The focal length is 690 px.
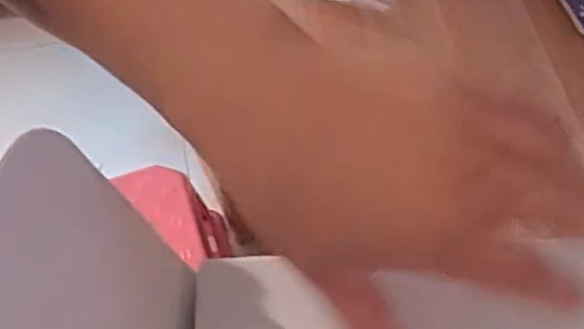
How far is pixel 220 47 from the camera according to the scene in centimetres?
24.4

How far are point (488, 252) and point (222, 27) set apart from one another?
0.386ft

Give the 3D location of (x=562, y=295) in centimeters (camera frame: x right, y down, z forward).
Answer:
(9.5, 4.6, 23.6)

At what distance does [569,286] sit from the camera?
0.768ft

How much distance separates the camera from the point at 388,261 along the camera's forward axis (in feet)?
0.739

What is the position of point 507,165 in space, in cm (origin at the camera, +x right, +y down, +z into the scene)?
(7.3, 0.1, 22.7)

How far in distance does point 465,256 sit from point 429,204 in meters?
0.020

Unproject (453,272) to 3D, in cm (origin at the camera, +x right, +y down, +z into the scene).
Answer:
(5.2, 3.4, 21.9)

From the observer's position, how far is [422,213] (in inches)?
8.53

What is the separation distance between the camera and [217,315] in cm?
28.8

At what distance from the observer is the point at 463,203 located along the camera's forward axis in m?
0.215

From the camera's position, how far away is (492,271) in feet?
0.733

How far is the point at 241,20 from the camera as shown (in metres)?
0.237

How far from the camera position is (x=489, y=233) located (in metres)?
0.219
